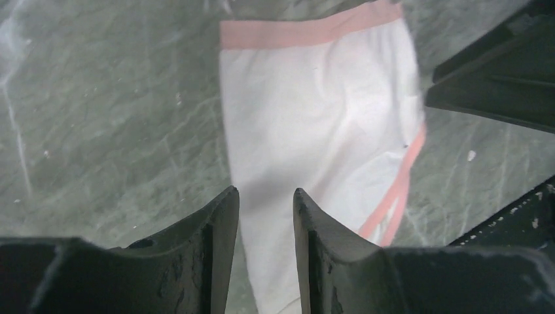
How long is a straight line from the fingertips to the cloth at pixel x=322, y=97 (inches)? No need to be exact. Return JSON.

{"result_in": 3}

